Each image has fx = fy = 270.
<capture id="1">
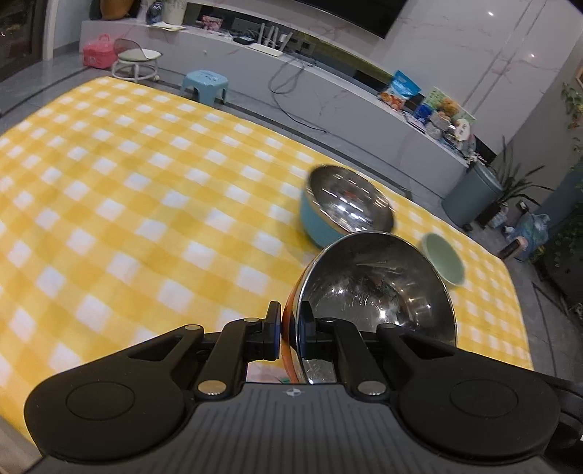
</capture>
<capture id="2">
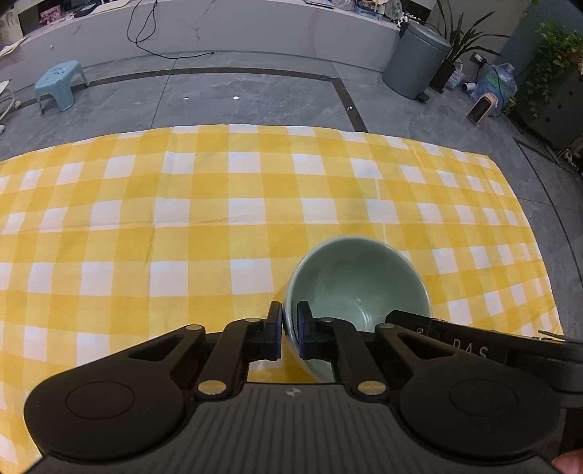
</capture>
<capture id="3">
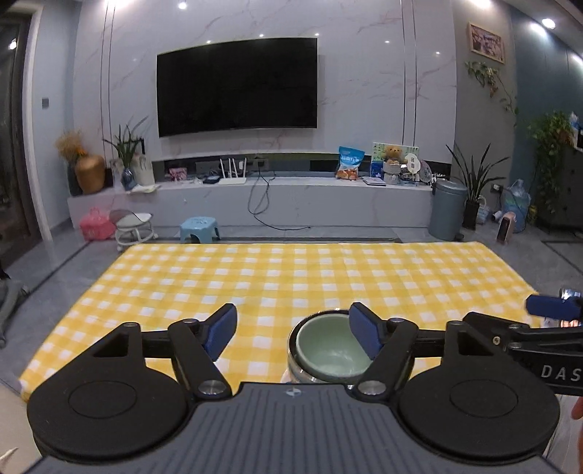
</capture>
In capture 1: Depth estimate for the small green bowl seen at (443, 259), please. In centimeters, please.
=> 39.8 cm, roughly.
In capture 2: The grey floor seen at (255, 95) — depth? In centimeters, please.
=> The depth is 93.1 cm.
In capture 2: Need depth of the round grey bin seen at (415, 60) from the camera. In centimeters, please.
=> About 101.5 cm from the camera.
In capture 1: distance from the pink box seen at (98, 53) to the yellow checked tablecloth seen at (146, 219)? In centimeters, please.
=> Just about 183.0 cm.
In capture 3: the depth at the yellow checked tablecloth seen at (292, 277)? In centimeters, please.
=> About 60.5 cm from the camera.
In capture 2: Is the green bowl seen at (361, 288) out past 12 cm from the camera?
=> Yes
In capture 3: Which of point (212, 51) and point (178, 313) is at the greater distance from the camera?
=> Point (212, 51).
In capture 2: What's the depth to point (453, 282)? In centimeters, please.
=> Roughly 23.3 cm.
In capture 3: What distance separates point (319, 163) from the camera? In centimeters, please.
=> Close to 200.7 cm.
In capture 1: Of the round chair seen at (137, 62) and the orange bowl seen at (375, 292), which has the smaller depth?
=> Looks like the orange bowl.
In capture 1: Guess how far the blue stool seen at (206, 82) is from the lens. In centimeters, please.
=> It's 113.9 cm away.
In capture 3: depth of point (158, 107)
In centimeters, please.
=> That's 171.3 cm.
